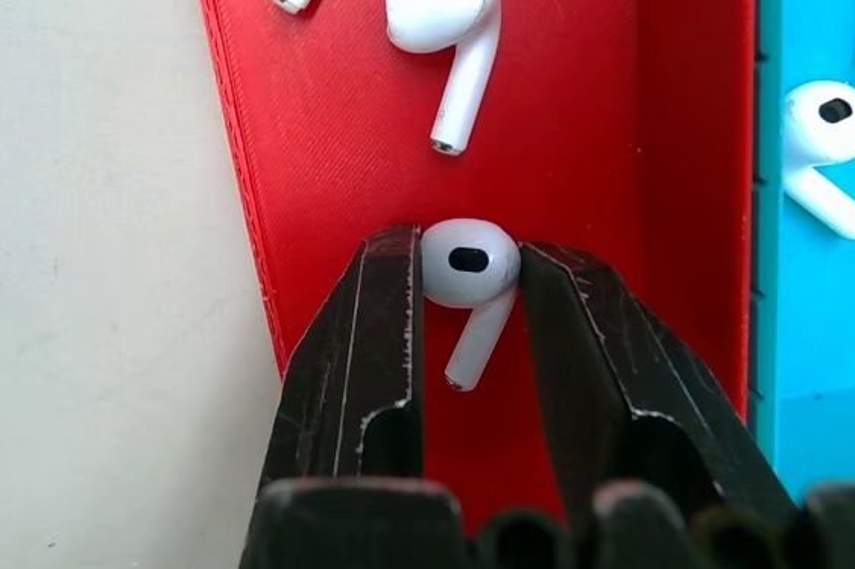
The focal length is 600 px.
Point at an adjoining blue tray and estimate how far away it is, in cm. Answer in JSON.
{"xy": [837, 360], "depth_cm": 12.1}
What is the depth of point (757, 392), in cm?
8.2
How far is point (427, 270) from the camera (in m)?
0.10
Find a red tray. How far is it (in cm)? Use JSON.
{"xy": [611, 147], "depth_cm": 10.7}
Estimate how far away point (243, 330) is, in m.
0.11
